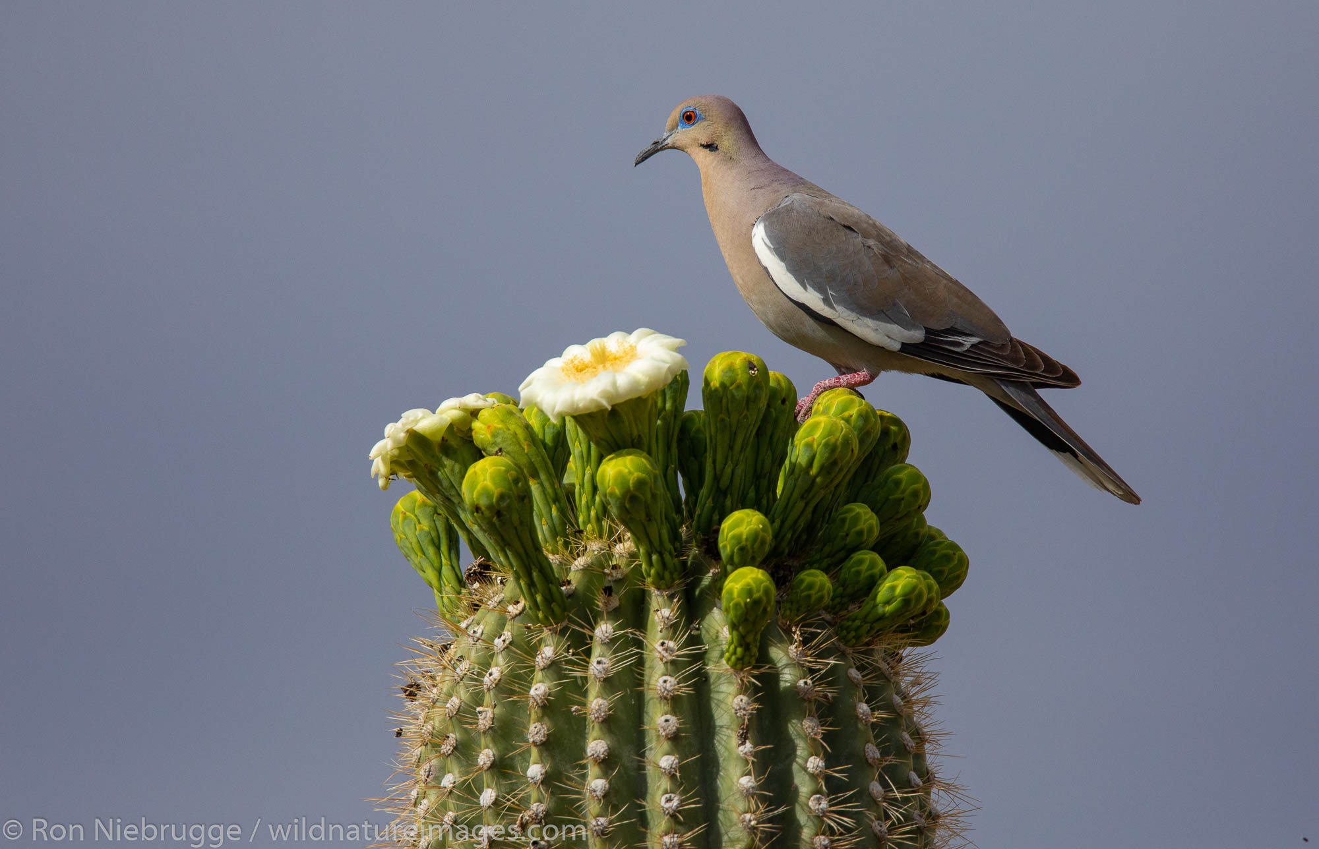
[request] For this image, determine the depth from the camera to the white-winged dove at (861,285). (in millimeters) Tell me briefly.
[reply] About 666 millimetres from the camera.
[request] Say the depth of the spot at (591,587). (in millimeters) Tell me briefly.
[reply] About 512 millimetres.
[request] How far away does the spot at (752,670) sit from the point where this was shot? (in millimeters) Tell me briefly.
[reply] It's roughly 492 millimetres from the lens.
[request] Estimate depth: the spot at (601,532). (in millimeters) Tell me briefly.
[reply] The spot at (601,532) sits about 520 millimetres away.
